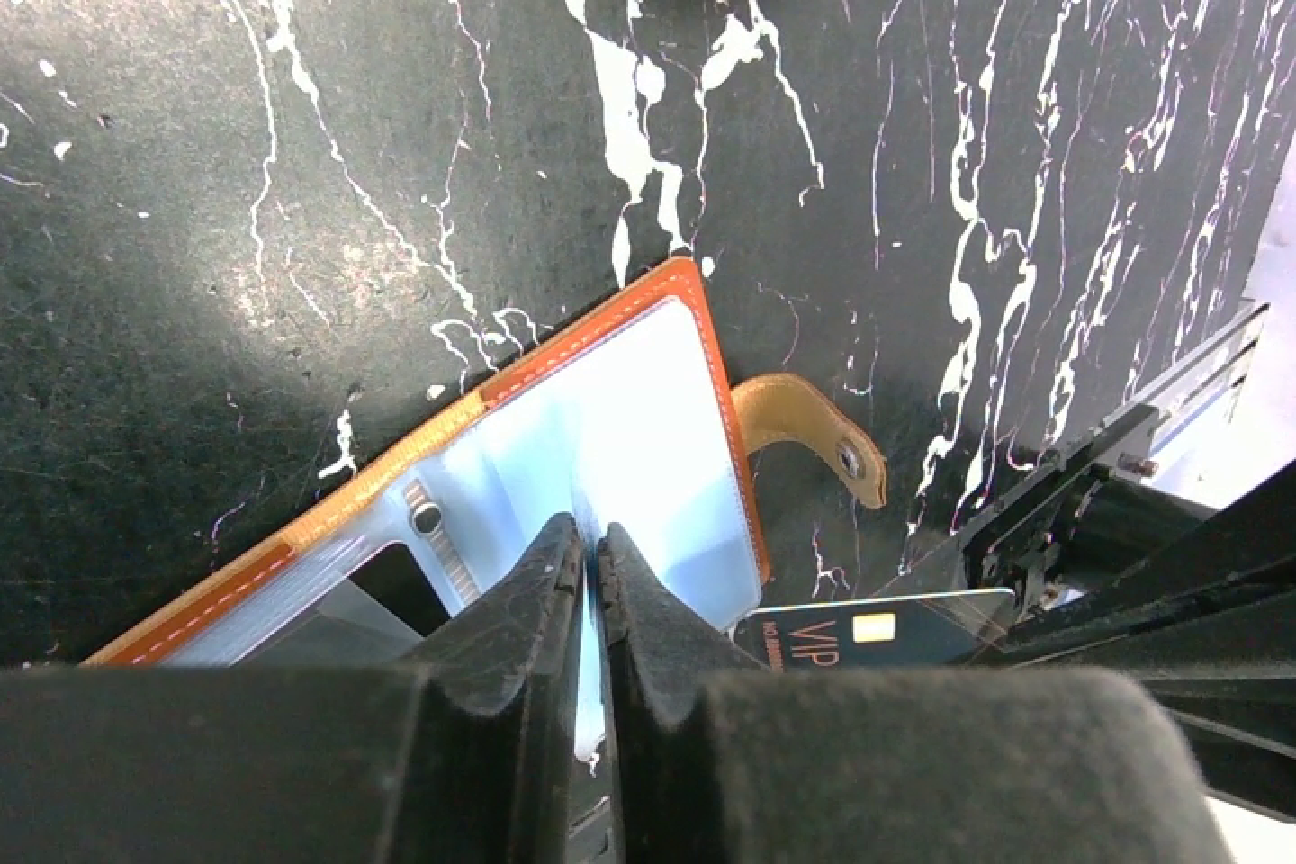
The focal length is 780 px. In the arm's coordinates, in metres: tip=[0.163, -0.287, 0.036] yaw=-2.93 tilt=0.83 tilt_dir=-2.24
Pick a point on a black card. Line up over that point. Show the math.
Black card: at (866, 630)
Where the gripper would land: (545, 508)
Error right in the image: about 0.052 m
Error up in the image: about -0.029 m
Image right, in the arm's axes = (cos(yaw), sin(yaw)) = (cos(-2.93), sin(-2.93)) = (-0.978, -0.210)
Image up, in the arm's axes = (-sin(yaw), cos(yaw)) = (0.210, -0.978)
Move = error right * image right + error up * image up = 0.052 * (-0.978, -0.210) + (-0.029) * (0.210, -0.978) = (-0.057, 0.017) m
Target = tip + move = (0.163, -0.287) + (-0.057, 0.017) = (0.106, -0.270) m
Distance to move = sqrt((-0.057)^2 + 0.017^2) = 0.059 m
Lined up before moving (within 0.02 m)? 0.059 >= 0.02, so no
